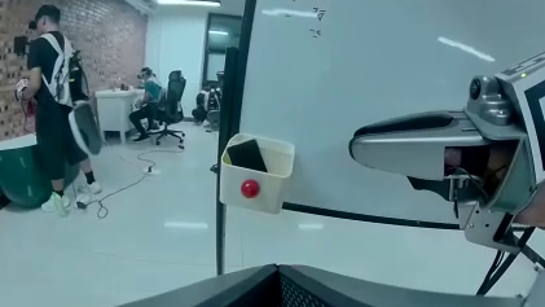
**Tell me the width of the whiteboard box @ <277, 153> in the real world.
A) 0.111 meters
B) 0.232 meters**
A

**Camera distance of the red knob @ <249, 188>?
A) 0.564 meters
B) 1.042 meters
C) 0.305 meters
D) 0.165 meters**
C

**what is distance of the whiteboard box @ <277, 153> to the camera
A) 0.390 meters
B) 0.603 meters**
A

